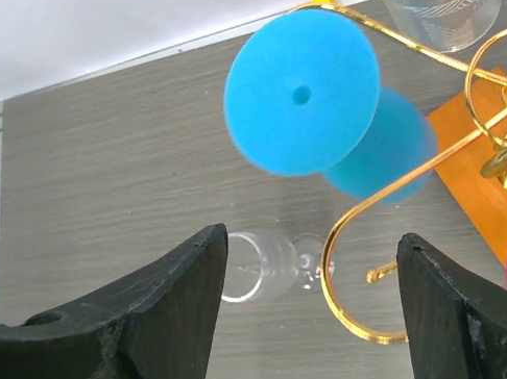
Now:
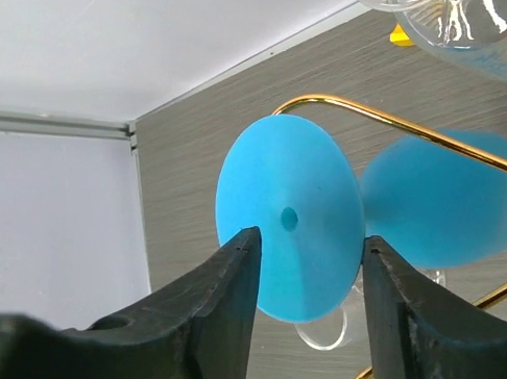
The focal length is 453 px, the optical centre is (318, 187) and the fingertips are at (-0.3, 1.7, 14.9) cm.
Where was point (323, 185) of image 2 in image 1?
[342, 64]
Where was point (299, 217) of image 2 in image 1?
[313, 92]
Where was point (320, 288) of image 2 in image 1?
[327, 141]
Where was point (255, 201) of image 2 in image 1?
[269, 82]
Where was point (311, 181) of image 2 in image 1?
[331, 61]
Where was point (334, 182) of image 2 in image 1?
[347, 60]
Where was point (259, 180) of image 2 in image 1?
[276, 64]
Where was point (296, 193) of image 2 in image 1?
[314, 72]
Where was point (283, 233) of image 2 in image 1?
[292, 107]
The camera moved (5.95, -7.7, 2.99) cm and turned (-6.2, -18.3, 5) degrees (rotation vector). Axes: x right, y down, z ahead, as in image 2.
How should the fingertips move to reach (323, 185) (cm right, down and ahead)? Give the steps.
Same point in image 1: (342, 64)
Lens distortion: small
Corrected for the turn = (342, 64) rotated by (6.2, 18.3, -5) degrees = (484, -10)
Parallax in y = -10 - 185 = -195 px
Pixels from centre = -10 - 187 = -197 px
Depth = (focal length × move down - pixels from centre × move ahead) / parallax = (453 × (-7.7) - (-197) × 2.99) / (-195) = (-3488.1 - (-589.03)) / (-195) = -2899.07 / (-195) = 14.9 cm
Right of the camera = (x - centre x) × depth / focal length = (323 - 318) × 14.9 / 453 = 0.2 cm
Down from the camera = (y - centre y) × depth / focal length = (185 - 187) × 14.9 / 453 = -0.1 cm
Offset = (right, down, depth) - fingertips = (0.2, -0.1, 14.9) - (-0.3, 1.7, 14.9) = (0.5, -1.8, 0.0) cm
Between the fingers? maybe
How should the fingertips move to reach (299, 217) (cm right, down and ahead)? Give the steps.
Same point in image 1: (313, 92)
Lens distortion: small
Corrected for the turn = (313, 92) rotated by (6.2, 18.3, -5) degrees = (453, 27)
Parallax in y = 27 - 217 = -190 px
Pixels from centre = 27 - 187 = -160 px
Depth = (focal length × move down - pixels from centre × move ahead) / parallax = (453 × (-7.7) - (-160) × 2.99) / (-190) = (-3488.1 - (-478.4)) / (-190) = -3009.7 / (-190) = 15.8 cm
Right of the camera = (x - centre x) × depth / focal length = (299 - 318) × 15.8 / 453 = -0.7 cm
Down from the camera = (y - centre y) × depth / focal length = (217 - 187) × 15.8 / 453 = 1.0 cm
Offset = (right, down, depth) - fingertips = (-0.7, 1.0, 15.8) - (-0.3, 1.7, 14.9) = (-0.4, -0.7, 0.9) cm
Between the fingers? maybe
